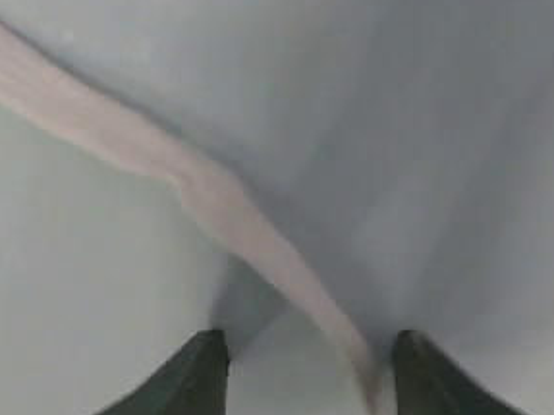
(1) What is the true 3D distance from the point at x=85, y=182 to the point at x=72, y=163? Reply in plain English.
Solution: Estimated: 0.4 cm.
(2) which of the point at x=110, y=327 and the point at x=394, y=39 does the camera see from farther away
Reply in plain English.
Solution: That would be the point at x=110, y=327.
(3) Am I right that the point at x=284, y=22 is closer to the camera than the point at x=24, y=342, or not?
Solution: Yes
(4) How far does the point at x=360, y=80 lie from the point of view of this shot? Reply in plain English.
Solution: 12.8 cm from the camera.
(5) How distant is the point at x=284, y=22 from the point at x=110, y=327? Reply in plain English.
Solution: My estimate is 6.8 cm.
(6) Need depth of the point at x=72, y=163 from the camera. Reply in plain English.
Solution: I'd estimate 13.6 cm.
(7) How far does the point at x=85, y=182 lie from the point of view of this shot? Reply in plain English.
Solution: Close to 13.8 cm.
